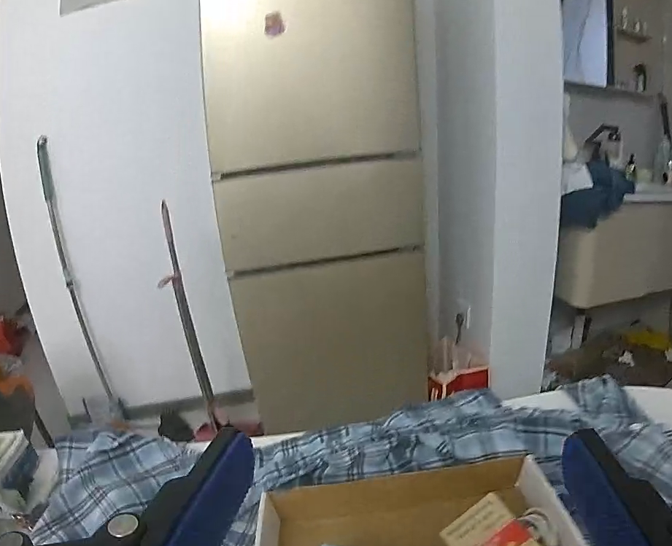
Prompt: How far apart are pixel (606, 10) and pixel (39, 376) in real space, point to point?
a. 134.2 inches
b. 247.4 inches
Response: a

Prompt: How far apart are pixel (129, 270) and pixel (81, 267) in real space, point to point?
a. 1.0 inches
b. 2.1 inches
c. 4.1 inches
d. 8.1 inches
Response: d

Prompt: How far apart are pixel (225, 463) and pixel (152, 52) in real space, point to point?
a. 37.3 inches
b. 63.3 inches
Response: b

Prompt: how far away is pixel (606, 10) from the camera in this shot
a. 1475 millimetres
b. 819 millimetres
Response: a

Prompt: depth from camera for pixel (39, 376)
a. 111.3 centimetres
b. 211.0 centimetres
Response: b

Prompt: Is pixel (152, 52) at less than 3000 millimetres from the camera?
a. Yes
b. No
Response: a

